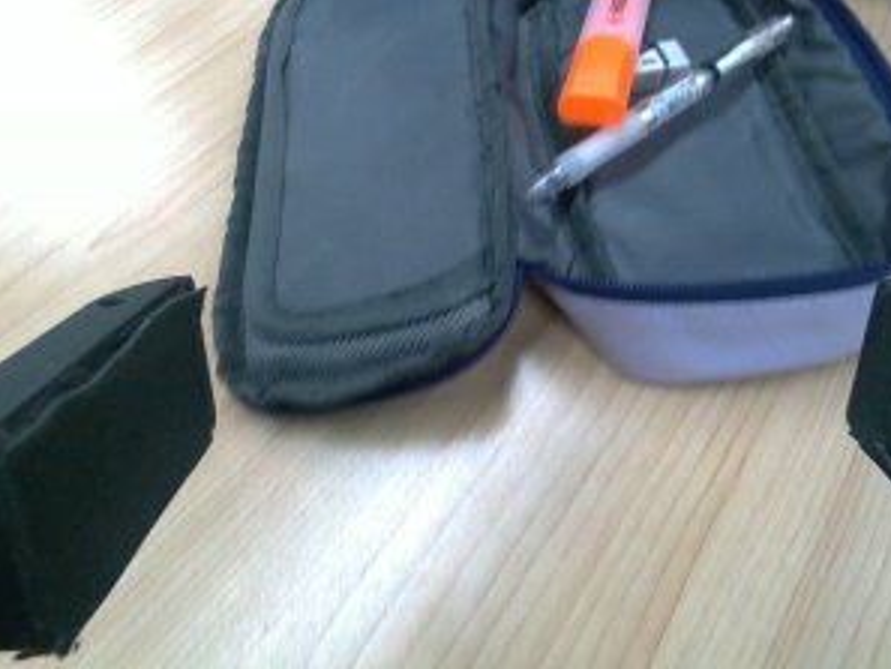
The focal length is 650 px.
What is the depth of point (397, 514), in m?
0.190
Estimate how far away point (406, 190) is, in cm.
21.6
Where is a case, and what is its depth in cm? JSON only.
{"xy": [712, 256], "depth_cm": 22.4}
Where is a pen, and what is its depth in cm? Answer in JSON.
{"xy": [583, 157], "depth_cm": 23.1}
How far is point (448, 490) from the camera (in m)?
0.193
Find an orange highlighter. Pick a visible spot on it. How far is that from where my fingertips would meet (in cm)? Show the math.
Where the fingertips would meet: at (547, 320), depth: about 11.2 cm
Orange highlighter: at (607, 55), depth: about 24.2 cm
Ahead = object depth - fingertip depth = 24.2 - 11.2 = 13.0 cm
Right of the fingertips: about 3.4 cm
Down from the fingertips: about -9.7 cm
Distance = sqrt(ahead^2 + right^2 + down^2) = sqrt(13.0^2 + 3.4^2 + (-9.7)^2) = 16.6 cm
